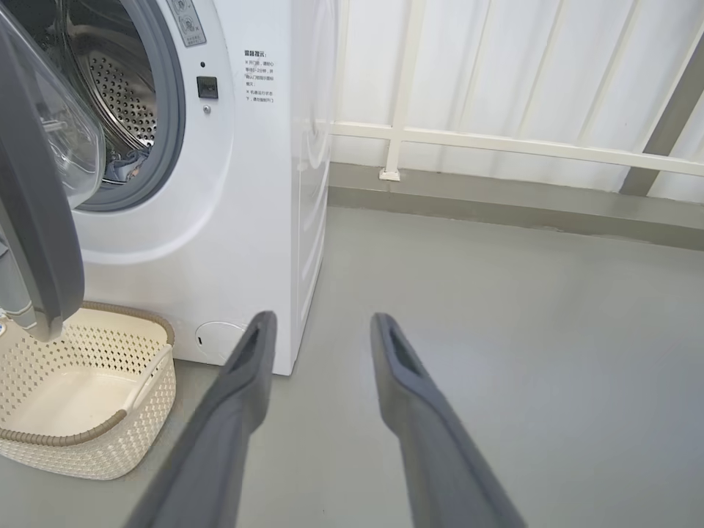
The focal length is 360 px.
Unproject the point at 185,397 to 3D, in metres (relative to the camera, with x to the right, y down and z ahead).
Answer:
(-0.263, 0.212, 0.542)

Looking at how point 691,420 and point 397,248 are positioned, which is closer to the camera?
point 691,420

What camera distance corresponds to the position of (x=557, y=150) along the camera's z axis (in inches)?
43.83

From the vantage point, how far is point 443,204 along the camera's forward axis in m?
1.112

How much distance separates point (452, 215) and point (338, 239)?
0.378 m

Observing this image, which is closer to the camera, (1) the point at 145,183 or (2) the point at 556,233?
(1) the point at 145,183

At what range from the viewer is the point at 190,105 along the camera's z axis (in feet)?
1.211

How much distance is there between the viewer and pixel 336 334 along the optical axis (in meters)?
0.693

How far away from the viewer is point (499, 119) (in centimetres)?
111.6

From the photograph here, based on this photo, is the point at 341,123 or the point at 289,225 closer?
the point at 289,225

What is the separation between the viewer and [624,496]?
0.491 metres

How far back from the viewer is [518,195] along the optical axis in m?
1.164

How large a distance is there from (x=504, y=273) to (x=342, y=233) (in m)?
0.420

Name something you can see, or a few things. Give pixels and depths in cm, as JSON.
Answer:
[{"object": "white barred railing", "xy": [502, 147], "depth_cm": 110.9}]

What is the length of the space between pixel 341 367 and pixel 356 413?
9.1 cm

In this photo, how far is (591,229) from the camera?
1.119 m

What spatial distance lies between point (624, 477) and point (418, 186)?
0.849 meters

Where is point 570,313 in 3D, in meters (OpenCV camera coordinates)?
(0.461, 0.105, 0.809)
